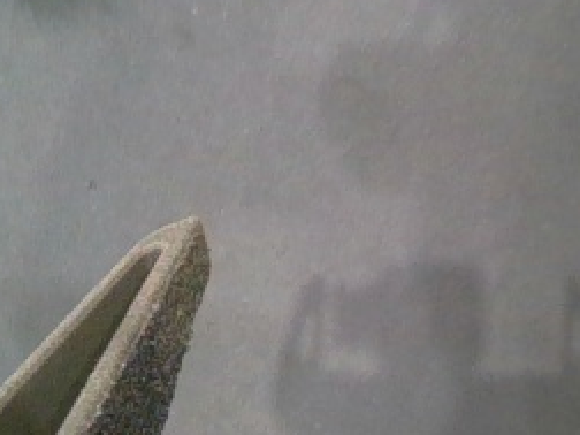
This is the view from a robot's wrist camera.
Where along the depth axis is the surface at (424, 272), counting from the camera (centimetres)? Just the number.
30
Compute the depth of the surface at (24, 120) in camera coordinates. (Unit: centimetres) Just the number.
32
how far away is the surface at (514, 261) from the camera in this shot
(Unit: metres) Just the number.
0.29
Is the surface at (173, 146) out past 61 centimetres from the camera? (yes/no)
no
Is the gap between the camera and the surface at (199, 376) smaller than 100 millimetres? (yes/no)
no
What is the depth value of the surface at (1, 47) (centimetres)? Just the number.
33
